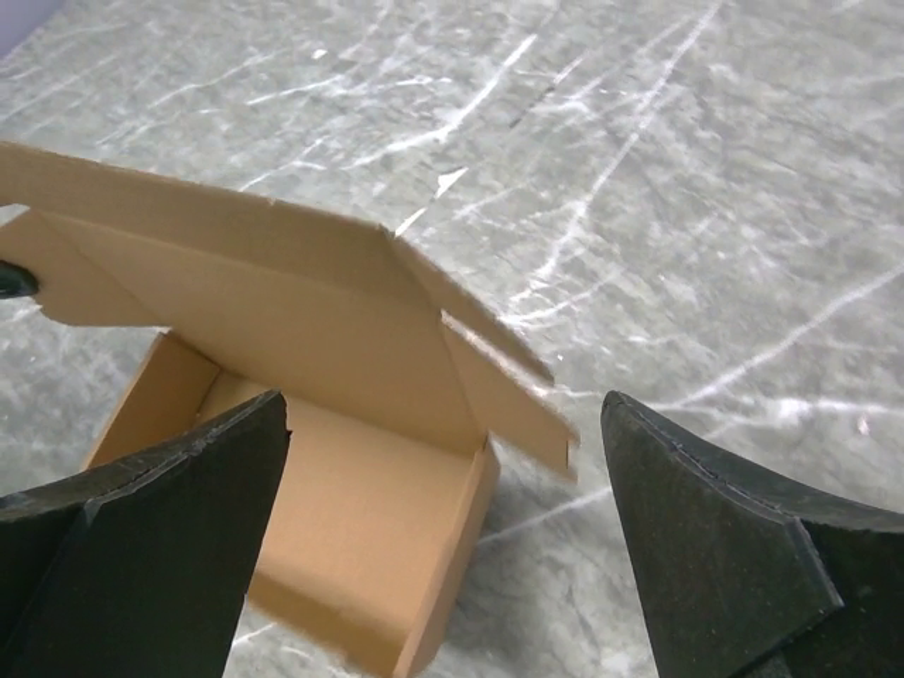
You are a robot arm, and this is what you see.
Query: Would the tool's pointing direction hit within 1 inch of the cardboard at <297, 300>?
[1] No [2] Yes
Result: [1] No
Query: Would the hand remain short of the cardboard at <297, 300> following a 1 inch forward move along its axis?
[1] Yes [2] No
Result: [1] Yes
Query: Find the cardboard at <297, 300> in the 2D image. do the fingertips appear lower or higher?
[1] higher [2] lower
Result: [2] lower
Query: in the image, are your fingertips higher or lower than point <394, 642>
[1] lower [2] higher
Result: [2] higher
